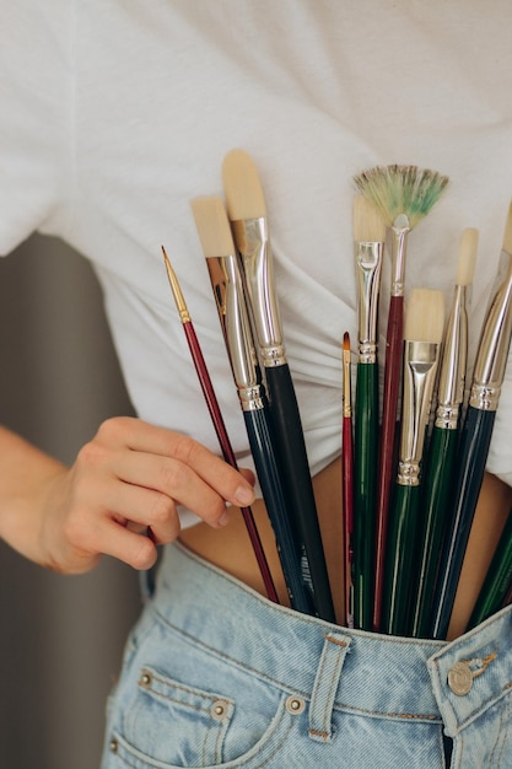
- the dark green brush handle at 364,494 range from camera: 31 inches
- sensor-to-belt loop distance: 31 inches
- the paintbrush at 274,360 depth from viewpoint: 31 inches
